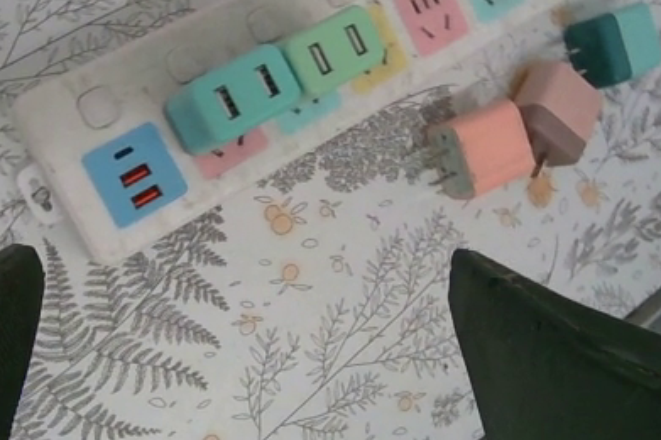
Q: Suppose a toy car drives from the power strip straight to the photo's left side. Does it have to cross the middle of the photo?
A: no
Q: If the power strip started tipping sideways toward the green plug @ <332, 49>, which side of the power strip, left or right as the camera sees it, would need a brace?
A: right
